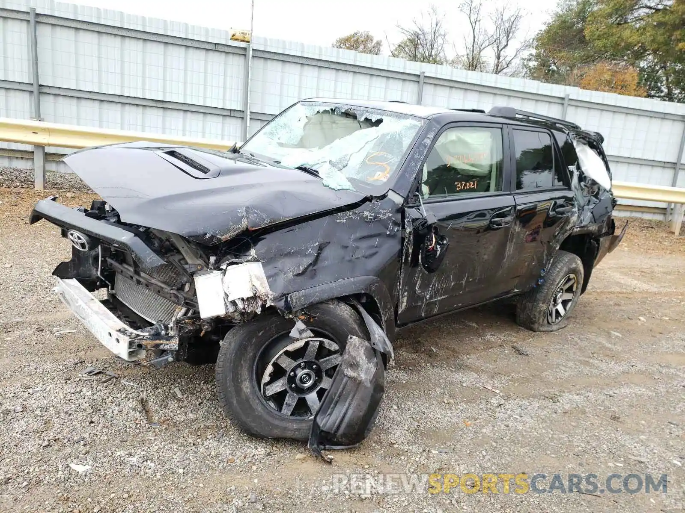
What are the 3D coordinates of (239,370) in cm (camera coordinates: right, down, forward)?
(-54, 59, 280)

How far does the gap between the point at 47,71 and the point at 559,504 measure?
944cm

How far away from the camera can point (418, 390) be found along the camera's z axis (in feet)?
12.3

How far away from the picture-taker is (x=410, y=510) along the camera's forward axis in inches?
102

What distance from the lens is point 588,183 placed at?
5059mm

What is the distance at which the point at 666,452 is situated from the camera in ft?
10.8

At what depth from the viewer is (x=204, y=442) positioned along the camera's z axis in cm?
292

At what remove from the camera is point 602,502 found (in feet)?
9.14

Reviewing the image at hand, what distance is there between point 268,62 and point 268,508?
28.7 ft

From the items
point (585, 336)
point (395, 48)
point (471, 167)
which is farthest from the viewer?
point (395, 48)

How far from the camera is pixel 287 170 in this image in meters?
3.29

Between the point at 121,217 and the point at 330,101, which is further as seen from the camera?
the point at 330,101

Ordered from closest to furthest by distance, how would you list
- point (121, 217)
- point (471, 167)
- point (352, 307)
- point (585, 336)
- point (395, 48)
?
point (121, 217)
point (352, 307)
point (471, 167)
point (585, 336)
point (395, 48)

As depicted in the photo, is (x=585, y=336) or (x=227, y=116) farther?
(x=227, y=116)

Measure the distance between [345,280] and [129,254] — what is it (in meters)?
1.27

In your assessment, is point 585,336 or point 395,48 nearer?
point 585,336

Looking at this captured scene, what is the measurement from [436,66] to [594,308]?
6495mm

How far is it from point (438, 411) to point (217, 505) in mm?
1598

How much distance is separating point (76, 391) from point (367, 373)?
5.88 ft

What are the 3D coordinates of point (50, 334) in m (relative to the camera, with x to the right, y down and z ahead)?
(-2.16, 0.58, 3.97)

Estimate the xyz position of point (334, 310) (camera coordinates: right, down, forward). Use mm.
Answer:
(-43, 296, 2936)

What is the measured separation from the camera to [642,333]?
210 inches

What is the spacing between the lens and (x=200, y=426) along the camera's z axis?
10.0 feet
